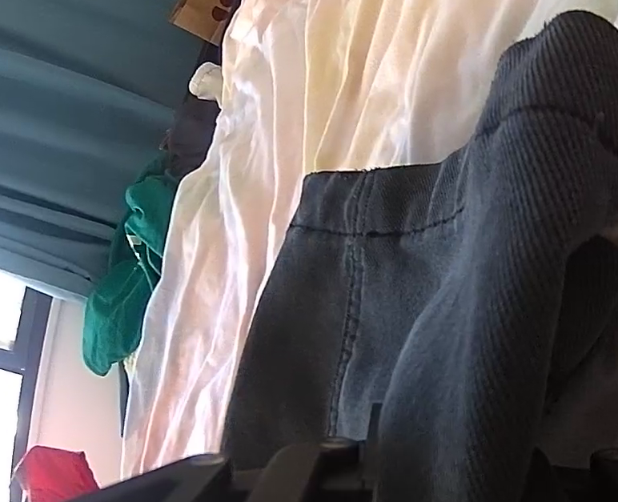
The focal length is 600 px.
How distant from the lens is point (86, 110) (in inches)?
66.05

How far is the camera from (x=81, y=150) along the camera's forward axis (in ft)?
5.49

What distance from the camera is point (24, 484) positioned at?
4.396 feet

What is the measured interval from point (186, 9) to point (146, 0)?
11.14 inches

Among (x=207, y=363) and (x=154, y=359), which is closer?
(x=207, y=363)

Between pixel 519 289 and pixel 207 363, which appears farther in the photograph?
pixel 207 363

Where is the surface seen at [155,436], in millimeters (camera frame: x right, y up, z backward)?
(-164, -189, -588)

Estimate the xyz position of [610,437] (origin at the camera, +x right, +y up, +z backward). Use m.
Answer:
(0.065, -0.041, -0.114)

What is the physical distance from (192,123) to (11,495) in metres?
1.39

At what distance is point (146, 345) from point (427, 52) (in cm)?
49.8

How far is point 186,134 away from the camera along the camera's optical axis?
1366mm

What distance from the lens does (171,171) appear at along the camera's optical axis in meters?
1.39

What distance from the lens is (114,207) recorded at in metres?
1.70

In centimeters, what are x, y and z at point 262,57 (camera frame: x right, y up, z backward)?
(-5.6, 21.2, -63.4)

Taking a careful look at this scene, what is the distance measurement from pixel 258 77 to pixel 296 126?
171 millimetres

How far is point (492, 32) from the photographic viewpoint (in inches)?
9.29

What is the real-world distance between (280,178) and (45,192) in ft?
4.60

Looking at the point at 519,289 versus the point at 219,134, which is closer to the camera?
the point at 519,289

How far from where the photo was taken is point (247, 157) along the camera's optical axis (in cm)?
54.2

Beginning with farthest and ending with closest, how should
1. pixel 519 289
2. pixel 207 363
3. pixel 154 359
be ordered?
pixel 154 359 > pixel 207 363 > pixel 519 289

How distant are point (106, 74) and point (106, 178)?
0.32 metres

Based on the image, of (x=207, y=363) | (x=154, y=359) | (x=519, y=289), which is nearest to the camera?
(x=519, y=289)

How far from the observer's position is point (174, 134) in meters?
1.38
